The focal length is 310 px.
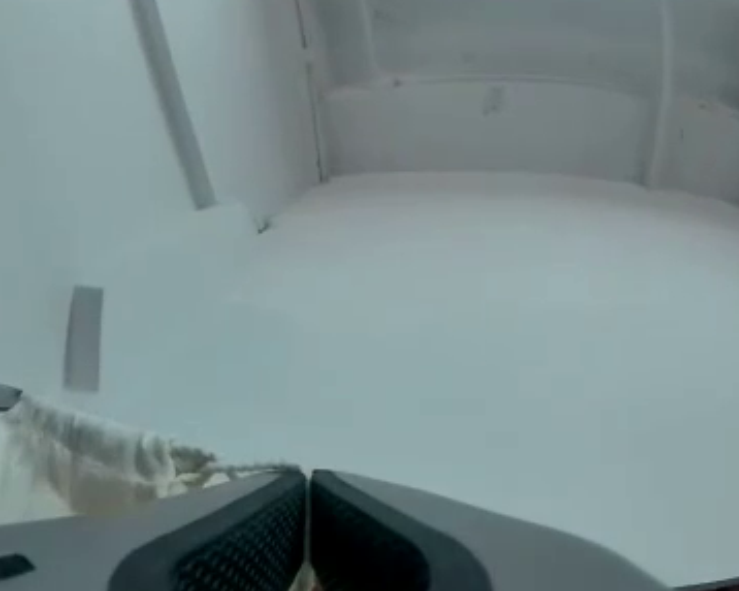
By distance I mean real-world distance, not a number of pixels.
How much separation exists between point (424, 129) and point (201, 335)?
4.873ft

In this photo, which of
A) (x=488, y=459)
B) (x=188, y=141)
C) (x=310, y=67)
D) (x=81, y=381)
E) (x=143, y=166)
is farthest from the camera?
(x=310, y=67)

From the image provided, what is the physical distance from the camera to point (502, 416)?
45.5 cm

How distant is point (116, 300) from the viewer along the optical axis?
0.514 metres

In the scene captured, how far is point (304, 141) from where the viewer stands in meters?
1.495

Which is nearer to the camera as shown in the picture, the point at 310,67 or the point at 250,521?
the point at 250,521

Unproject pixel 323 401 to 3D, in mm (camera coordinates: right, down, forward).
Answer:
(-75, 179, 500)

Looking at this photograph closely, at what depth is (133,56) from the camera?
0.605 meters

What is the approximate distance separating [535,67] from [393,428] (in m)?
1.813

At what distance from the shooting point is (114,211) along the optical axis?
0.622 m

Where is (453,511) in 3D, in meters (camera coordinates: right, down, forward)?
(0.025, 0.059, 0.075)

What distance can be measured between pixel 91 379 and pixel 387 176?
62.00 inches

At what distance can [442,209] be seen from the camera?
46.13 inches

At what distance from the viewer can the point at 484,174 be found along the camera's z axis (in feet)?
5.051

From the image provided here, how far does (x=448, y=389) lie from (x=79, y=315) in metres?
0.758

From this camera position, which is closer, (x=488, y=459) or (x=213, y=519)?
(x=213, y=519)

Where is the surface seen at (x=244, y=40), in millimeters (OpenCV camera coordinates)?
(-445, -1019, 992)

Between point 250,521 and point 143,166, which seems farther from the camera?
point 143,166

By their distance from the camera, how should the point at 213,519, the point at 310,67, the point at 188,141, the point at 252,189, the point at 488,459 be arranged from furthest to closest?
1. the point at 310,67
2. the point at 252,189
3. the point at 188,141
4. the point at 488,459
5. the point at 213,519

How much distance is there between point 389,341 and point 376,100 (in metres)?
1.451

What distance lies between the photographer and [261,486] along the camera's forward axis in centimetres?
8.5

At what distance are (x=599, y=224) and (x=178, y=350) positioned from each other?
1368mm

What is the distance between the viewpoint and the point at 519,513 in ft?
1.082
